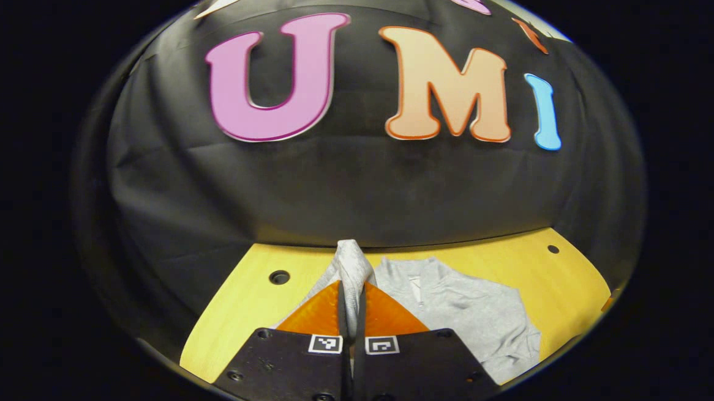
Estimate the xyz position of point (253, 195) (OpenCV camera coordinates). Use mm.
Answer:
(-239, -12, 406)

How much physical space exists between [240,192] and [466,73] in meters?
0.611

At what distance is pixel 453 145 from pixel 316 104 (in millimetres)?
290

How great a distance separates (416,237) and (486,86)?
475mm

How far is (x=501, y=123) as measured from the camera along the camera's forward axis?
34.4cm

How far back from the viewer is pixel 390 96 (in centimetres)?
32.3

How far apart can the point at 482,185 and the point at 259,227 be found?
57.4 cm

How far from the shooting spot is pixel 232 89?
10.67 inches

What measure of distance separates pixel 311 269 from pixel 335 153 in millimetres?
304

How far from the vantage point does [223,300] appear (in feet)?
0.994

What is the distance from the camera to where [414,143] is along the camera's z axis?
0.366 m

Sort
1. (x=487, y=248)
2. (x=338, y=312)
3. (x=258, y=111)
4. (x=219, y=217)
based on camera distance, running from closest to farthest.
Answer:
(x=338, y=312), (x=258, y=111), (x=219, y=217), (x=487, y=248)

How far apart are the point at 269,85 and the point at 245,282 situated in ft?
1.583

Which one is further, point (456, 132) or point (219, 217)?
point (219, 217)

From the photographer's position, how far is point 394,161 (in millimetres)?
384

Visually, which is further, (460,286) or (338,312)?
(460,286)

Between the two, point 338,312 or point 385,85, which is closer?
point 338,312

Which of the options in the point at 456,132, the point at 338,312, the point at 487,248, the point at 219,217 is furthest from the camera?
the point at 487,248

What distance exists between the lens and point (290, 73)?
0.272 m

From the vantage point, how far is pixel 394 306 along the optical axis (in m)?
0.100

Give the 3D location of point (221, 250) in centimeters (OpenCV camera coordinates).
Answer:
(-39.9, 16.9, 46.3)

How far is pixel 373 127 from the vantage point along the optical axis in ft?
1.149

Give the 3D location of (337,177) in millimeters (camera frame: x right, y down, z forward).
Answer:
(-40, -54, 398)
